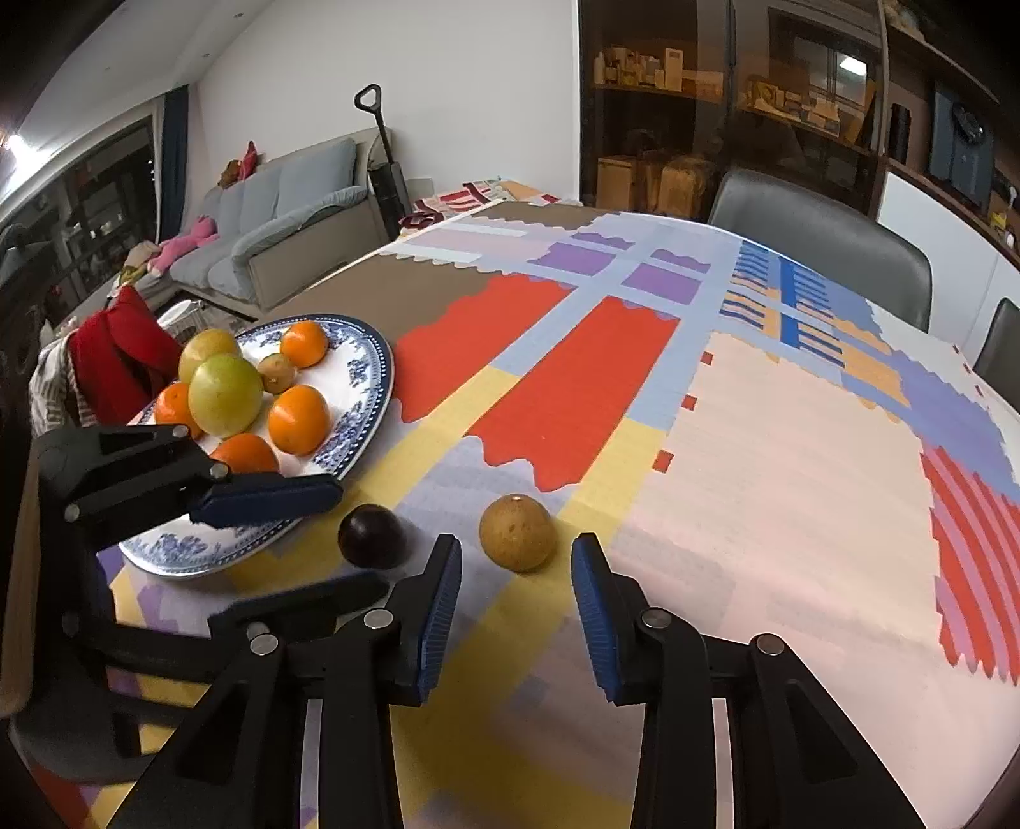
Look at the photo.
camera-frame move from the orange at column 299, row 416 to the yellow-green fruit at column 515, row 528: 10.4 centimeters to the right, 4.1 centimeters down and 3.8 centimeters back
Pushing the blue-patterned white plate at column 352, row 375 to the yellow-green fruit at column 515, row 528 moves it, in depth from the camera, closer
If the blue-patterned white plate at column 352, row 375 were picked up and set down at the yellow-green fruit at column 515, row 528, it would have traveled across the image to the right.
